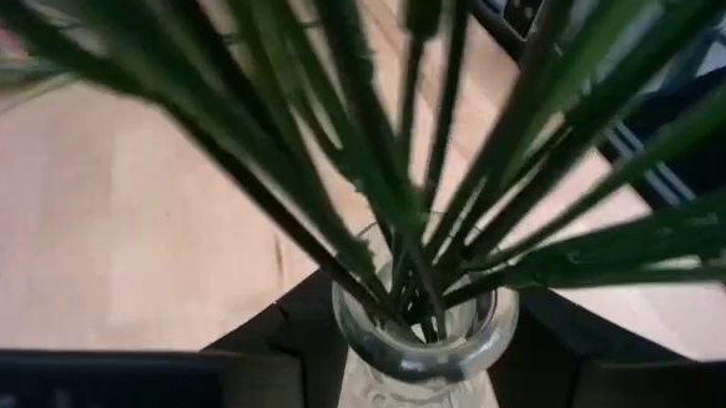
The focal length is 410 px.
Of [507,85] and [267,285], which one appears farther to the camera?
[507,85]

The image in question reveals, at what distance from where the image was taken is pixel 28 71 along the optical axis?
0.33 meters

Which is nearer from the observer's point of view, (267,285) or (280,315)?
(280,315)

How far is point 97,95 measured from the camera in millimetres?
329

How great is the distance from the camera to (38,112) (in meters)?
0.32

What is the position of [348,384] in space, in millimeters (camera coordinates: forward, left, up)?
(196, 7, -88)

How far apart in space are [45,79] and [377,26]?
0.29 m

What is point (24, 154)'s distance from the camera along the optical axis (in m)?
0.29

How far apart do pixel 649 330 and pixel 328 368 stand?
20.8 cm

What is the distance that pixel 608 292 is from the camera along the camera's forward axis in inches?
8.71

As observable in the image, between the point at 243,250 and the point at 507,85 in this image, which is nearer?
the point at 243,250

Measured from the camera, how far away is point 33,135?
305mm

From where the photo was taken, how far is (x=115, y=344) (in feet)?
0.69

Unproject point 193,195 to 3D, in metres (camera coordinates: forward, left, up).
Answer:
(0.268, 0.113, 0.006)

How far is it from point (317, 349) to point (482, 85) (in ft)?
0.99

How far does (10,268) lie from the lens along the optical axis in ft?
0.78

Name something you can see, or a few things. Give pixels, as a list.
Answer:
- glass vase (423, 348)

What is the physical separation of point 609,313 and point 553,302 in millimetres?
175
